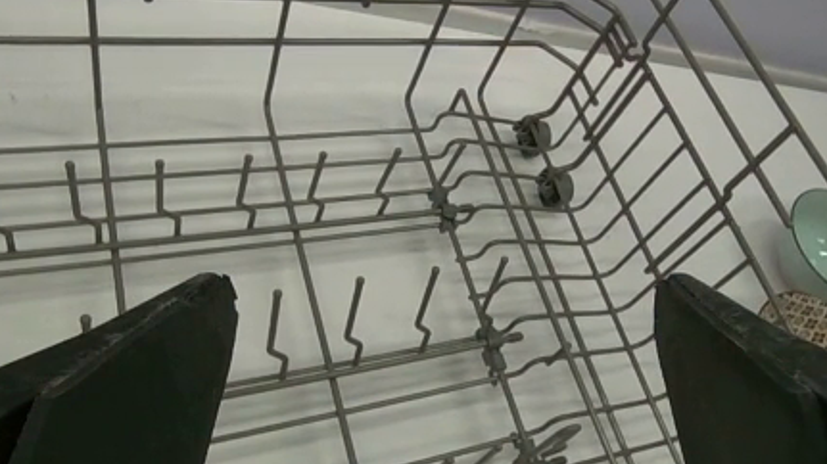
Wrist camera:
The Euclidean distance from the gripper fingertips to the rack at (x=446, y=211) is 385 mm.
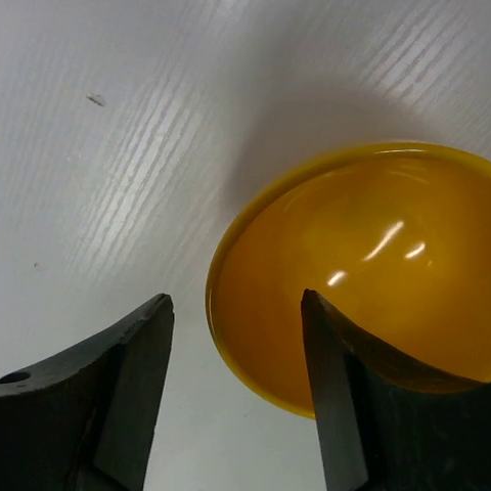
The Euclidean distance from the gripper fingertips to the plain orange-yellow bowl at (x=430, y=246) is 86 mm.
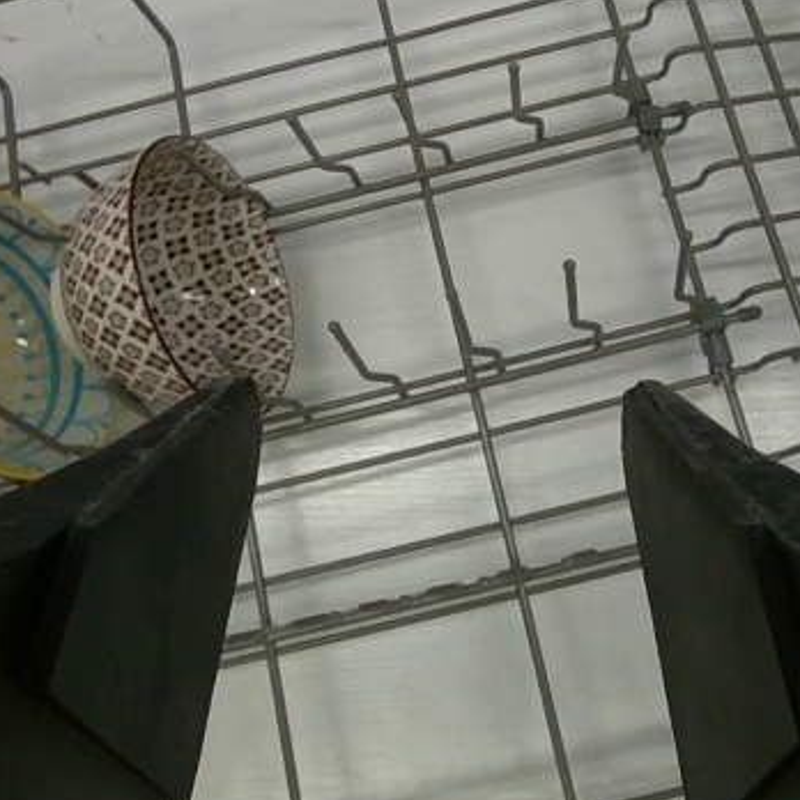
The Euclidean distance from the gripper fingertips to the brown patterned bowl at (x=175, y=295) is 284 mm.
